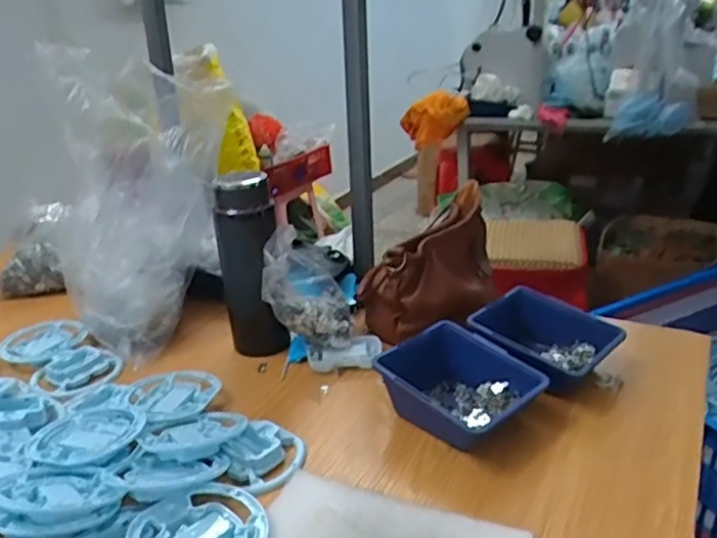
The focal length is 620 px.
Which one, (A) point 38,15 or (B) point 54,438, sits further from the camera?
(A) point 38,15

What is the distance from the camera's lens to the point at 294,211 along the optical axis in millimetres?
2436

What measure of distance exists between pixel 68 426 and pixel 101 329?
203 millimetres

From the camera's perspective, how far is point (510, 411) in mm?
608

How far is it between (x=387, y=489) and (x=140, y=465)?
8.75 inches

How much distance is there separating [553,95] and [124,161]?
1.75 metres

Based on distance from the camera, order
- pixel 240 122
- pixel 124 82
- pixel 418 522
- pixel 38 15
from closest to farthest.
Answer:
pixel 418 522 → pixel 124 82 → pixel 38 15 → pixel 240 122

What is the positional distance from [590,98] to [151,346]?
175.4 centimetres

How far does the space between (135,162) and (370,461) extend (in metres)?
0.47

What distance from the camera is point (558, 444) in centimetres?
59.1

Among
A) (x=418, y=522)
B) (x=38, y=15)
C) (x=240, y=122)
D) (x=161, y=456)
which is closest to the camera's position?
(x=418, y=522)

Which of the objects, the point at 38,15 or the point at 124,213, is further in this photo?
the point at 38,15

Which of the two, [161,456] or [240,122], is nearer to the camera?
[161,456]

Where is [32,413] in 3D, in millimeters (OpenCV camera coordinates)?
(-326, 145, 622)

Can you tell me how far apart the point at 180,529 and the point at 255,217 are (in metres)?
0.34

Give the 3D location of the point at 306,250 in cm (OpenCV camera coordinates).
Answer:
(-7.5, -2.7, 89.8)

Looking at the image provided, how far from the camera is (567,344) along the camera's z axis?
0.71 m

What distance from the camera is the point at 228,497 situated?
20.76 inches

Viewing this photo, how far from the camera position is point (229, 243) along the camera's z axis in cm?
73.5

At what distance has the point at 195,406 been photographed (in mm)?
656

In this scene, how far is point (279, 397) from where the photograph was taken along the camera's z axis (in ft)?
2.29

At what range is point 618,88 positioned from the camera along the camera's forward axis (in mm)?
1827

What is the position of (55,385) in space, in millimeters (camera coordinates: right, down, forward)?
(-353, 135, 727)
